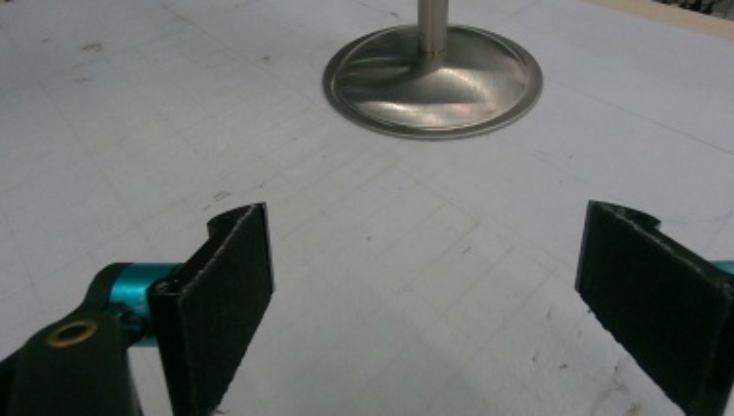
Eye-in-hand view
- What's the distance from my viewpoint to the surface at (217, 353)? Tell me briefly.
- Looking through the camera, the surface at (217, 353) is about 7.3 cm away.
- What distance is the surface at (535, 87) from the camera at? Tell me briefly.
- The depth of the surface at (535, 87) is 25.6 cm.
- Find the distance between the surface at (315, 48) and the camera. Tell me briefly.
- Relative to the camera, the surface at (315, 48) sits at a depth of 31.9 cm.
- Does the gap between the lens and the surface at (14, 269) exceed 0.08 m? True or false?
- true
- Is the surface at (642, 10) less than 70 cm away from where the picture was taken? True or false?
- true
